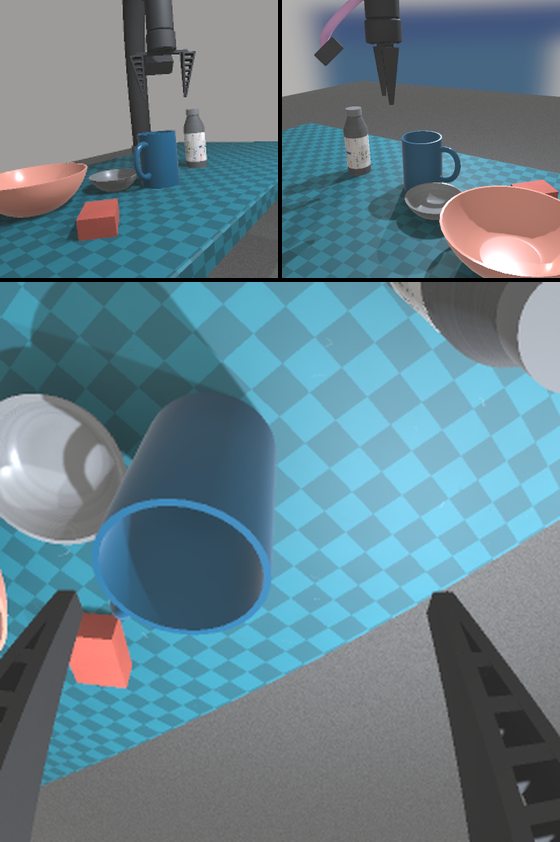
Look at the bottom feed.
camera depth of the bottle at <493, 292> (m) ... 0.100
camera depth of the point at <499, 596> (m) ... 1.325
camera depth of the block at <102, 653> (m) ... 0.342
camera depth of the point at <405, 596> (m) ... 0.332
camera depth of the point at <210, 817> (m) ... 2.530
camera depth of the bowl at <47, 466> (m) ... 0.261
